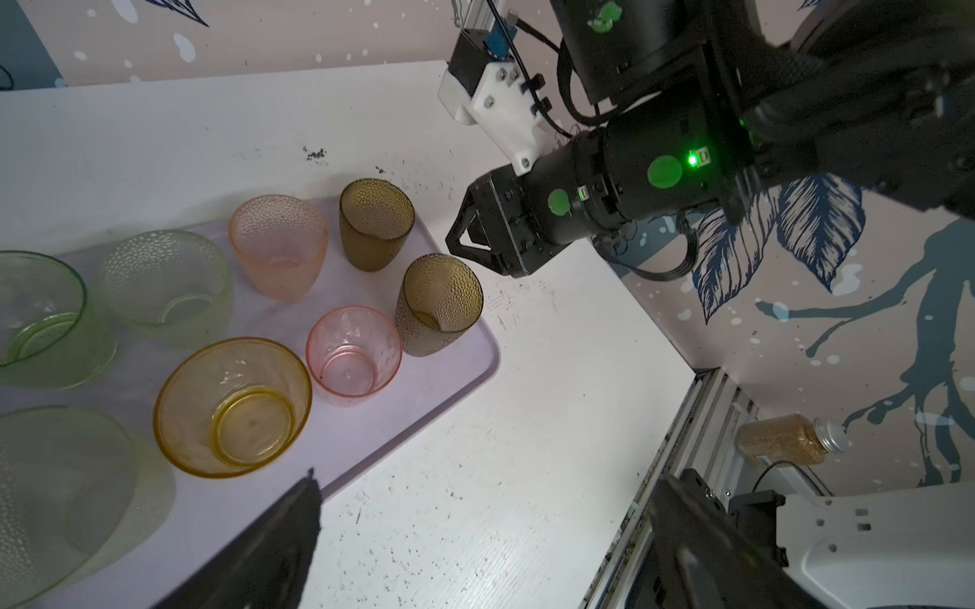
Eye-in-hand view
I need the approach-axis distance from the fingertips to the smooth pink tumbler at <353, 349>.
~9.1 in
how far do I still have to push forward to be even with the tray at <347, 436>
~6.7 in
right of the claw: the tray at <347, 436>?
nope
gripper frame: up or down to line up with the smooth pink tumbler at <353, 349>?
down
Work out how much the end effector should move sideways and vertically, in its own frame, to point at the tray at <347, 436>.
5.0 in to the left / 6.4 in down
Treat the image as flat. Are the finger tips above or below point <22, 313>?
below
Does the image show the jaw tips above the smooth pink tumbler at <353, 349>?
nope
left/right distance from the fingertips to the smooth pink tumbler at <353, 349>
5.2 in to the left
